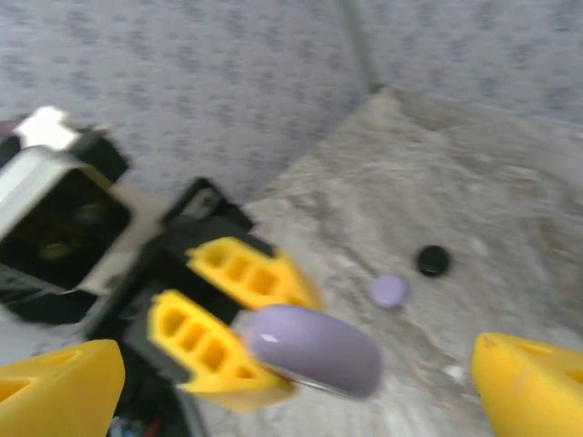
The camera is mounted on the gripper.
- Would you disagree or agree that, from the camera's view, the lilac puck @ (389, 289) is not on the gripper's right?
= disagree
- If someone blew on the lilac puck @ (389, 289) from the side facing away from the middle of the photo, which way would it drift in the image, left or right?
= left
